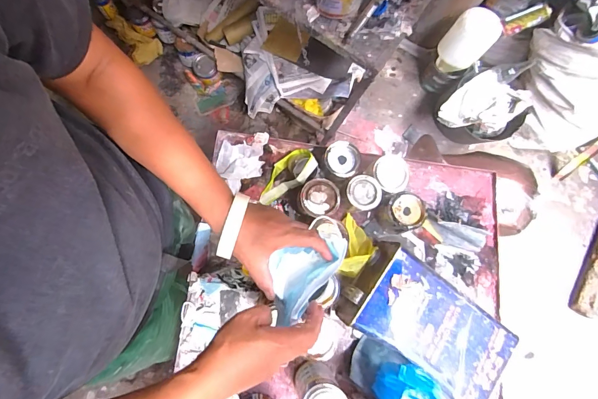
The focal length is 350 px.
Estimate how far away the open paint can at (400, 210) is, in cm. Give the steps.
Edge pixels: (375, 216), (426, 216)
Actual span ≈ 10.2 cm
Apparent span = 426 - 375 = 51 px
Depth = focal length × actual span / apparent span = 350 × 10.2 / 51 = 70.0 cm
